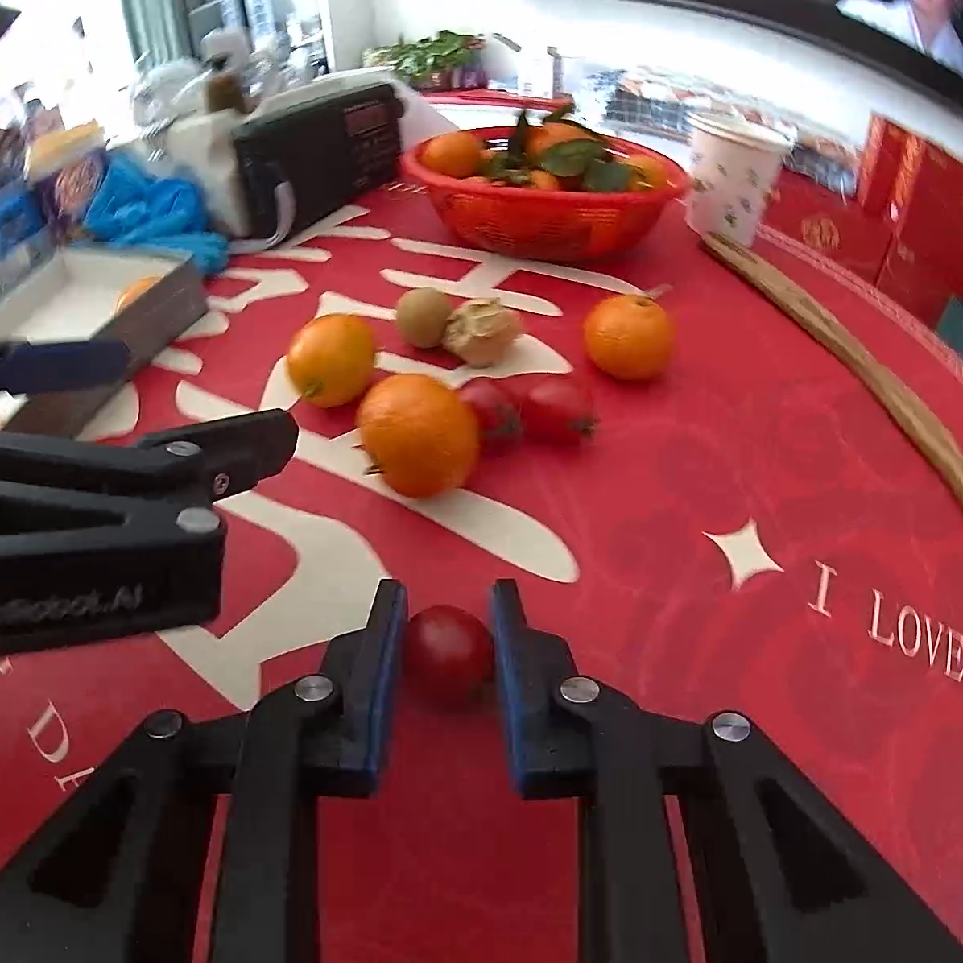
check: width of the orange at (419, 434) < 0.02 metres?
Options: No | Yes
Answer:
No
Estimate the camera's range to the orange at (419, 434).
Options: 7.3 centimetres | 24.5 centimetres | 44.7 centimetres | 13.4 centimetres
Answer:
13.4 centimetres
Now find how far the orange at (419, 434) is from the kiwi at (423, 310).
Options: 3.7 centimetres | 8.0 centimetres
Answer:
8.0 centimetres
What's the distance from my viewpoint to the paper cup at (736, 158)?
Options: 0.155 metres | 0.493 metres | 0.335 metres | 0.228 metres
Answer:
0.228 metres
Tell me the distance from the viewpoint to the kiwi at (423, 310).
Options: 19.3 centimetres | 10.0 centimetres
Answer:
19.3 centimetres
